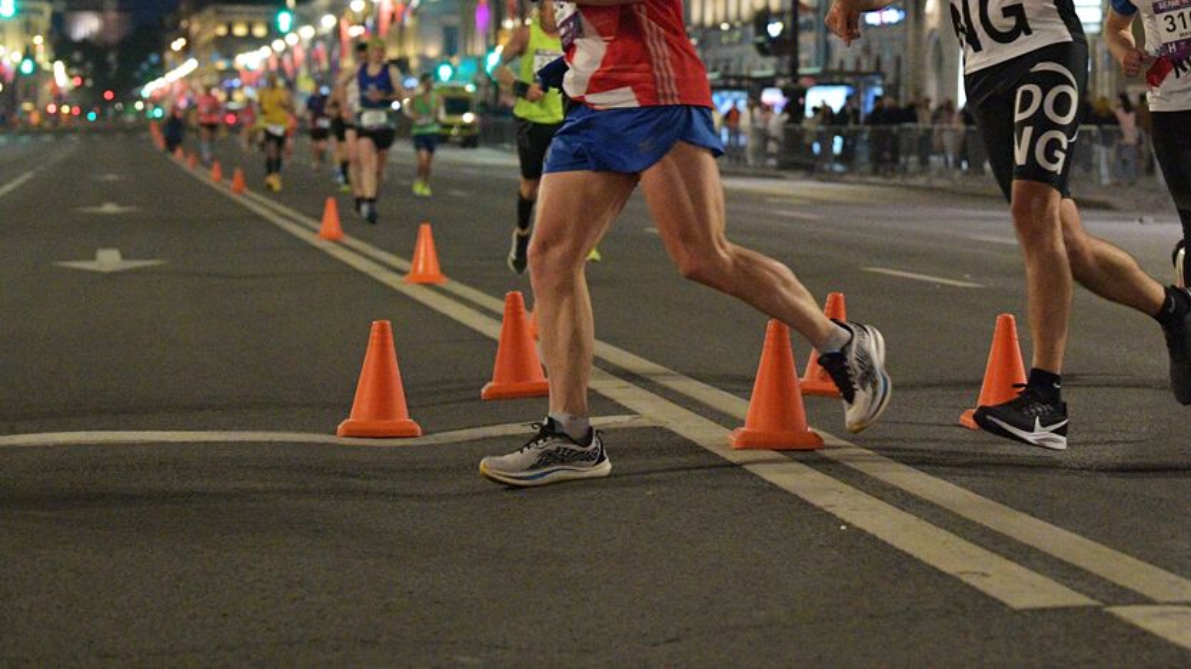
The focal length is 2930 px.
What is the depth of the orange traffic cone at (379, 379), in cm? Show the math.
Endpoints: (374, 320), (408, 438)
Physical span ≈ 39.9 cm
Apparent span = √((408 − 374)² + (438 − 320)²) = 123 px
Depth = focal length × physical span / apparent span = 2930 × 39.9 / 123 = 950.5 cm
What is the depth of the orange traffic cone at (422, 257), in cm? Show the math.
Endpoints: (427, 222), (422, 285)
Physical span ≈ 39.3 cm
Apparent span = √((427 − 422)² + (285 − 222)²) = 63 px
Depth = focal length × physical span / apparent span = 2930 × 39.3 / 63 = 1827.8 cm
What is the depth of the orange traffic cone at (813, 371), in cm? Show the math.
Endpoints: (832, 292), (820, 396)
Physical span ≈ 38.8 cm
Apparent span = √((832 − 820)² + (396 − 292)²) = 105 px
Depth = focal length × physical span / apparent span = 2930 × 38.8 / 105 = 1082.7 cm
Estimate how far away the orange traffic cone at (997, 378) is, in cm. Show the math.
Endpoints: (1013, 315), (971, 429)
Physical span ≈ 41.2 cm
Apparent span = √((1013 − 971)² + (429 − 315)²) = 121 px
Depth = focal length × physical span / apparent span = 2930 × 41.2 / 121 = 997.7 cm
